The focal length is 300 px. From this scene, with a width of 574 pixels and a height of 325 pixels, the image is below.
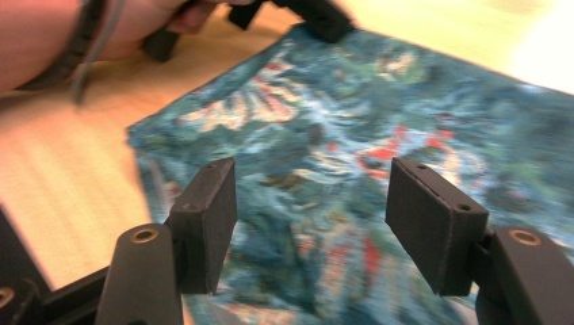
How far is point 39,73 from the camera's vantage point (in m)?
0.18

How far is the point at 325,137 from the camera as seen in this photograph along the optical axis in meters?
0.17

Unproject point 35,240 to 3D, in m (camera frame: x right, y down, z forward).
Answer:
(-0.119, 0.037, 0.139)

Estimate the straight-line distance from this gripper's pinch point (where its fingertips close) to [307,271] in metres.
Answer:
0.04

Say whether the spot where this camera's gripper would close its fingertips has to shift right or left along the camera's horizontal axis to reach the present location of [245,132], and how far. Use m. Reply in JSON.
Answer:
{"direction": "left", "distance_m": 0.033}

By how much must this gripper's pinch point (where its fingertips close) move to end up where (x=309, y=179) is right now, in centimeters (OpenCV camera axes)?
(0.3, 0.2, 4.0)

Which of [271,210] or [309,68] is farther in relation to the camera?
[309,68]

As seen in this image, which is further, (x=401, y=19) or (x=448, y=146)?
(x=401, y=19)

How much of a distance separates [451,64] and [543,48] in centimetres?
10.3

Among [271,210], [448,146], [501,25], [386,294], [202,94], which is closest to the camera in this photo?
[386,294]

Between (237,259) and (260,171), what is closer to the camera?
(237,259)

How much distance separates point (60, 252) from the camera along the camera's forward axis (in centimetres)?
13.5

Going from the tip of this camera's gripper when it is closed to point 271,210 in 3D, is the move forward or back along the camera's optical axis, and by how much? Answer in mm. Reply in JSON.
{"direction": "forward", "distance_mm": 29}

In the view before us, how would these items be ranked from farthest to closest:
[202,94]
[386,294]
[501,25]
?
[501,25] > [202,94] > [386,294]

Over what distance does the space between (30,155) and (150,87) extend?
8.1 centimetres

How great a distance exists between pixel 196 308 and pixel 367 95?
15.3cm

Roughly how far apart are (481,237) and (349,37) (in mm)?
193

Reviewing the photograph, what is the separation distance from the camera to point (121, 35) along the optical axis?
18.3cm

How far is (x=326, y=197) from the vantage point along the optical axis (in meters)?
0.15

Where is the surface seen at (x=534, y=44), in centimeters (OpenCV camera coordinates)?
(19.5, -9.3, 23.0)

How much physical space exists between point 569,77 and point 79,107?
33.7 cm

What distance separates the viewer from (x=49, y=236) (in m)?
0.14

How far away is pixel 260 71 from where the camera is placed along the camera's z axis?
203mm

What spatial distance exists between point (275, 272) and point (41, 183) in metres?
0.14

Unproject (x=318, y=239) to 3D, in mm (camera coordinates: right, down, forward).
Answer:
(15, 35, 135)

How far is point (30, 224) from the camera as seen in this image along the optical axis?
144mm

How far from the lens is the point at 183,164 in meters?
0.16
